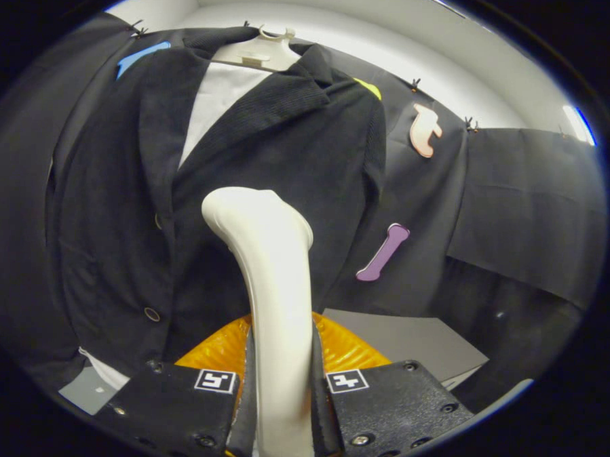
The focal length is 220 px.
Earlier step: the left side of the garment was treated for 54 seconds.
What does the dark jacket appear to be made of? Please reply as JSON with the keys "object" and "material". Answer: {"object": "dark jacket", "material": "fabric"}
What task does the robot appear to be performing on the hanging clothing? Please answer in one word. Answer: Steaming
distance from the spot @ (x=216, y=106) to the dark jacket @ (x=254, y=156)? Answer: 0.085 m
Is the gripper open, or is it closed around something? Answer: Closed around a white object
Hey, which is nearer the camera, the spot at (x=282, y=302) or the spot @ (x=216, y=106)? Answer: the spot at (x=282, y=302)
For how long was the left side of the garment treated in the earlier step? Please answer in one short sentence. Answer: The left side of the garment was treated for 54 seconds.
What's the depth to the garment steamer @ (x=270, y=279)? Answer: 0.112 m
